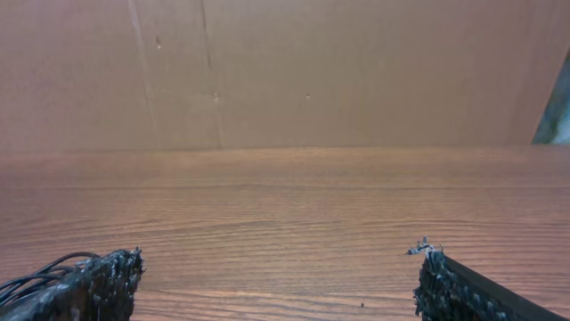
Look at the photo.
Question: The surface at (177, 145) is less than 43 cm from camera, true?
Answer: no

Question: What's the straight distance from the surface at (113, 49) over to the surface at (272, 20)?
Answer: The surface at (113, 49) and the surface at (272, 20) sit about 32.5 cm from each other.

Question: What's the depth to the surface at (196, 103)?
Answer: The surface at (196, 103) sits 61.3 cm from the camera.

